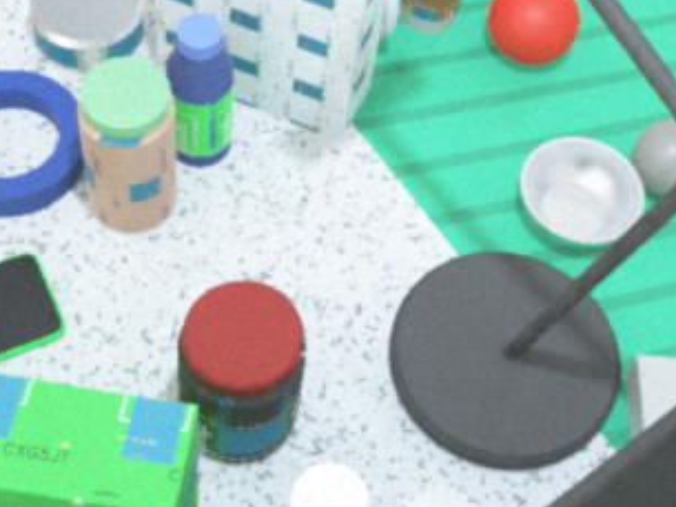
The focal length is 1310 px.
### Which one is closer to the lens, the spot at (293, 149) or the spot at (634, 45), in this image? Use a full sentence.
Depth-wise, of the spot at (293, 149) and the spot at (634, 45), the nearer is the spot at (634, 45).

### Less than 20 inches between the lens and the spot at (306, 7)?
No

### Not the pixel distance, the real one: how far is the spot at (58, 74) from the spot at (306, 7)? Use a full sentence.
Going straight from the spot at (58, 74) to the spot at (306, 7) covers 8.9 inches.

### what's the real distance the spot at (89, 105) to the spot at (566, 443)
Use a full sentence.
The Euclidean distance from the spot at (89, 105) to the spot at (566, 443) measures 14.7 inches.

